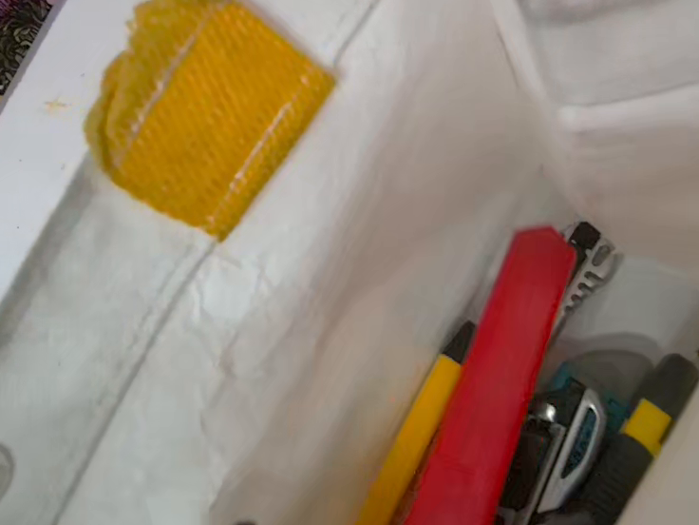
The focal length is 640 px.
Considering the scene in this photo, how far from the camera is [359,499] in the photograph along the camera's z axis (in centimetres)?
28.4

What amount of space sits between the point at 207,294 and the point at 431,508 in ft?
0.538

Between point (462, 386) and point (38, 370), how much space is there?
0.184 meters

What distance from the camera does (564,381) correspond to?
28.3 cm

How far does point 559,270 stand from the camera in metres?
0.287

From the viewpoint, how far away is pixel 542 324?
0.284 metres

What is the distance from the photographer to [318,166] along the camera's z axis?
14.3 centimetres

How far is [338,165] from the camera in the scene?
0.476 ft

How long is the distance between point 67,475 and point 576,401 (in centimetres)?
20.1

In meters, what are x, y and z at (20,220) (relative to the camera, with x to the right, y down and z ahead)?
(-0.219, -0.030, 0.448)

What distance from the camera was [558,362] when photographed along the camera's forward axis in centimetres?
29.0

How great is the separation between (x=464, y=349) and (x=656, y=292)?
90 millimetres

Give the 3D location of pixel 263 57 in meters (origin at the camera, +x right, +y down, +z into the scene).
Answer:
(-0.016, -0.037, 0.120)

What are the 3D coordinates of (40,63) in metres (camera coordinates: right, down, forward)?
(-0.230, -0.142, 0.484)

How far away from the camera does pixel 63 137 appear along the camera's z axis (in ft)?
1.488

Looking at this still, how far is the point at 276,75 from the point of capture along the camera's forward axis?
12.2 centimetres
